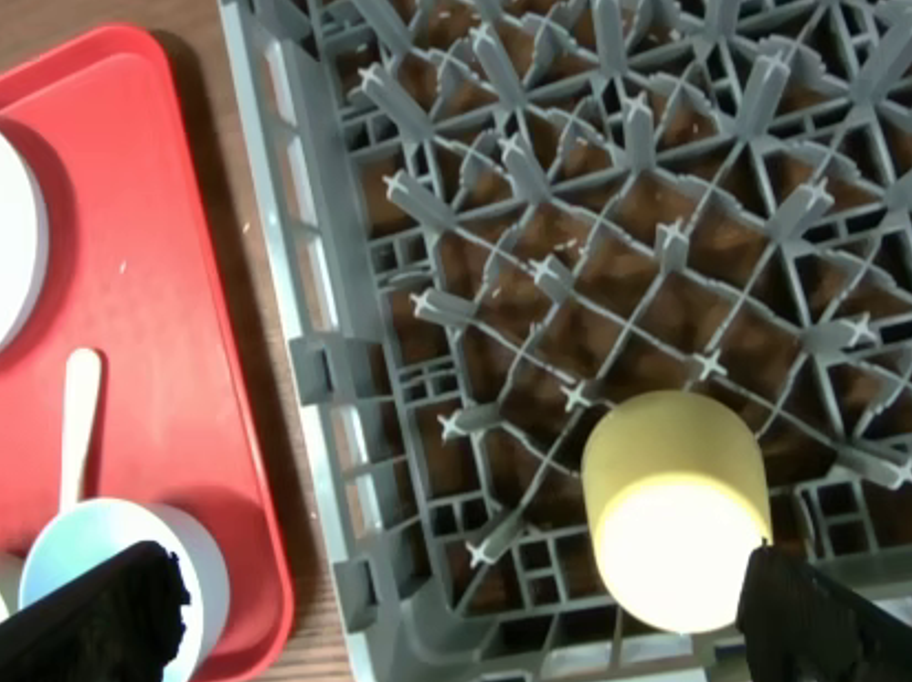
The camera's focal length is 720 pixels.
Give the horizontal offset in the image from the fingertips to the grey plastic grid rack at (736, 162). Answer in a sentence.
The off-center distance of the grey plastic grid rack at (736, 162) from the gripper centerline is 13.5 centimetres right.
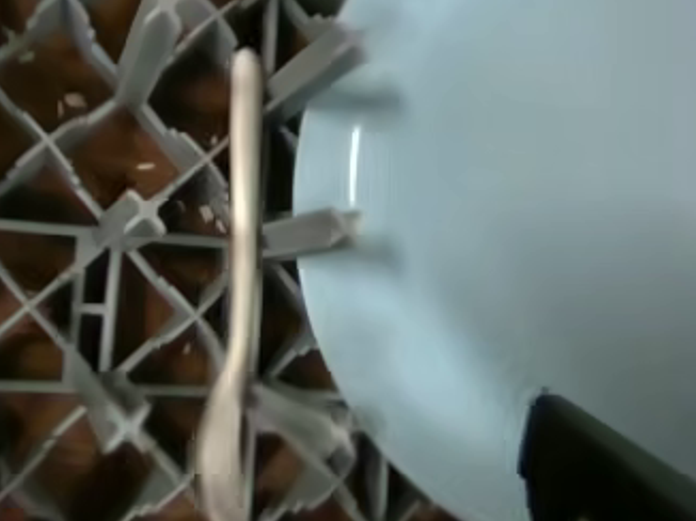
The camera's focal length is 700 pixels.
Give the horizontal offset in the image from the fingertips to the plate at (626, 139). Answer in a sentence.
The off-center distance of the plate at (626, 139) from the gripper centerline is 9.4 centimetres right.
